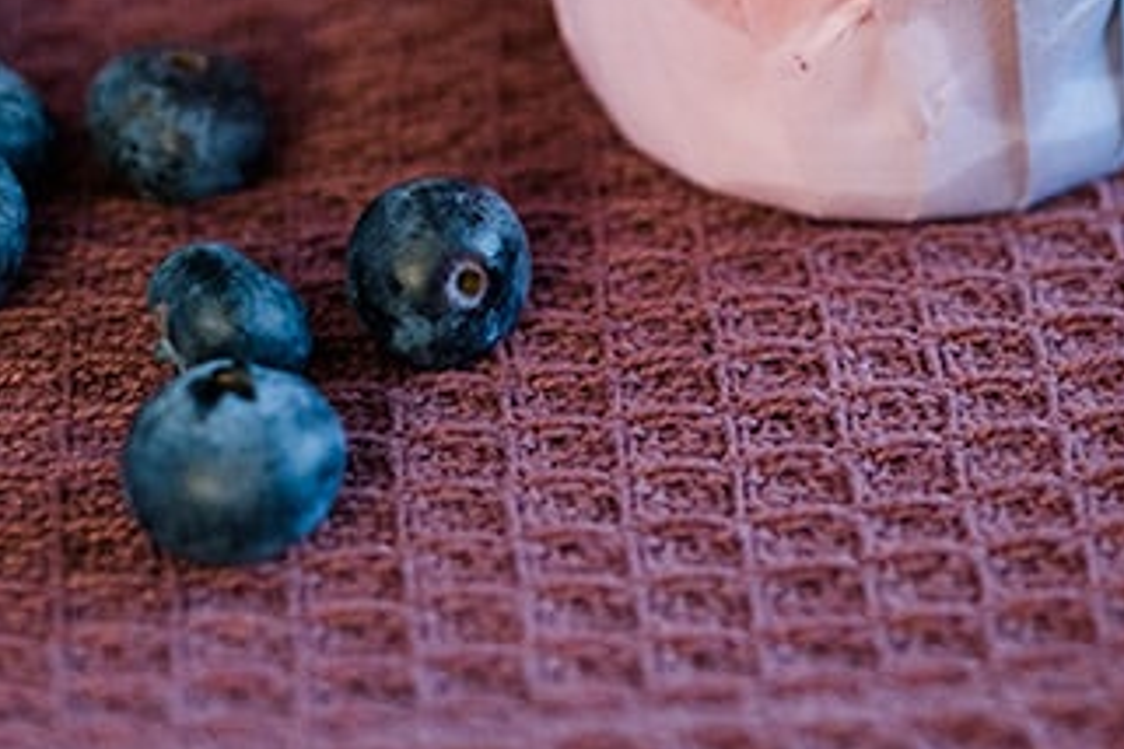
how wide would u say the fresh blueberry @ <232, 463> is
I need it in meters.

About 0.018 m

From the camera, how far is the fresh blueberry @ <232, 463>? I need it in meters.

About 0.399 m

